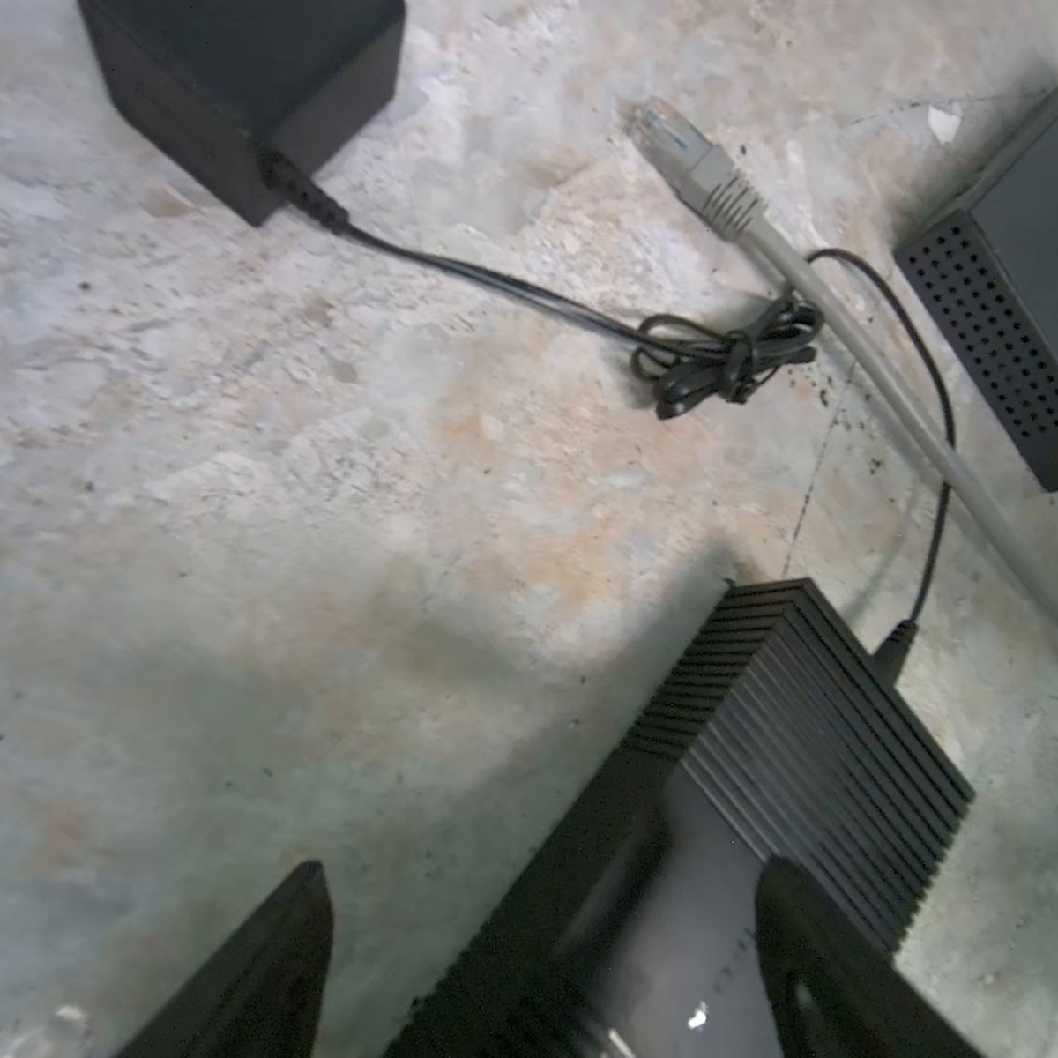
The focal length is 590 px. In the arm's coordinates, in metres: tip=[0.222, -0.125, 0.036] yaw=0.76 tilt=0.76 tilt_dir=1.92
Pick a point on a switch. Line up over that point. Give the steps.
Switch: pixel (808, 733)
Spot straight below the gripper: (482, 840)
Gap right in the image ~ 0.062 m
Gap up in the image ~ 0.020 m
Image right, in the arm's axes = (cos(yaw), sin(yaw)) = (cos(0.76), sin(0.76)) = (0.725, 0.689)
Image up, in the arm's axes = (-sin(yaw), cos(yaw)) = (-0.689, 0.725)
Move = gap right * image right + gap up * image up = 0.062 * (0.725, 0.689) + 0.020 * (-0.689, 0.725) = (0.031, 0.057) m
Goal = tip + move = (0.222, -0.125) + (0.031, 0.057) = (0.253, -0.068) m
Distance to move = sqrt(0.031**2 + 0.057**2) = 0.065 m
Lined up before moving (within 0.02 m)? 0.065 >= 0.02, so no
